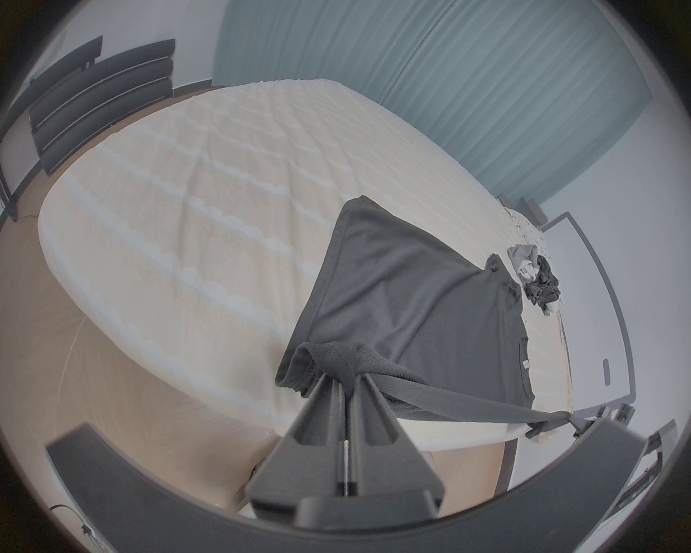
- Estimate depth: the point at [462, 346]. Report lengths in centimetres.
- Approximately 25.9 centimetres.
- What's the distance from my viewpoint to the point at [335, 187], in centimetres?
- It's about 29.6 centimetres away.
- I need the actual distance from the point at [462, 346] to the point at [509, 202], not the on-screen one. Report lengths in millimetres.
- 1985 millimetres or so.
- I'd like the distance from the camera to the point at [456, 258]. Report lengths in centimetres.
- That's 35.2 centimetres.
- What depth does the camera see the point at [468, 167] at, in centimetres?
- 128.3 centimetres from the camera.
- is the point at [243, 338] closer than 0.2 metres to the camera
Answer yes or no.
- Yes.
